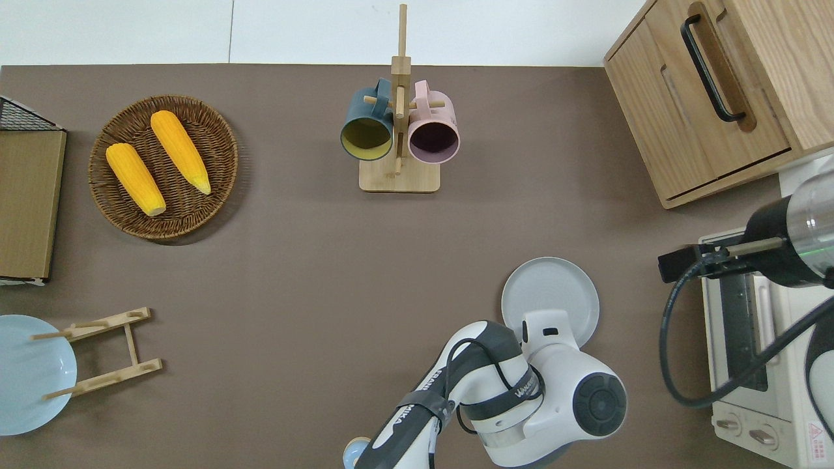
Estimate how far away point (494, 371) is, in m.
0.519
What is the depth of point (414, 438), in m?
0.443
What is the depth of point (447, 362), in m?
0.525
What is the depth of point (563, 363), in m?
0.543
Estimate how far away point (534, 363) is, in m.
0.612
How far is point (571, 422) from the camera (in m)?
0.494
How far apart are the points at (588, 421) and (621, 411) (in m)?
0.043
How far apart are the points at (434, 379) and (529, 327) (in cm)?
20.5
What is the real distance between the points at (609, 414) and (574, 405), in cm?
4.1
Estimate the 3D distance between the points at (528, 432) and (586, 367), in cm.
9.9
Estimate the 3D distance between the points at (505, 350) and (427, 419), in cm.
12.8
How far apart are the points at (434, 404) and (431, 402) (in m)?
0.003
